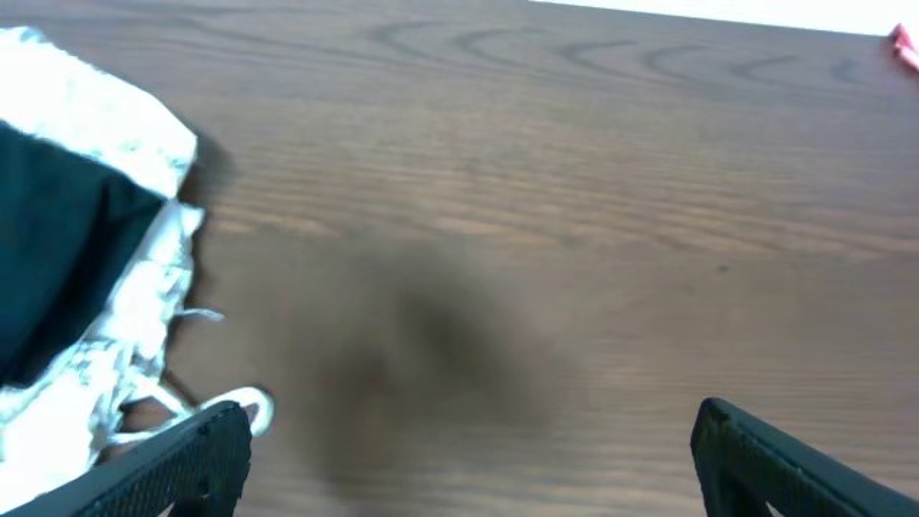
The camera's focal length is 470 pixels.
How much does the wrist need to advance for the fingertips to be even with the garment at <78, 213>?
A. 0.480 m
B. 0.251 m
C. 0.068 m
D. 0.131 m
D
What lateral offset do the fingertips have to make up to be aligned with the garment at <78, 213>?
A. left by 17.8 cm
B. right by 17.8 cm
A
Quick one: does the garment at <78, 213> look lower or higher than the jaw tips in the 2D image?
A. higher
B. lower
A
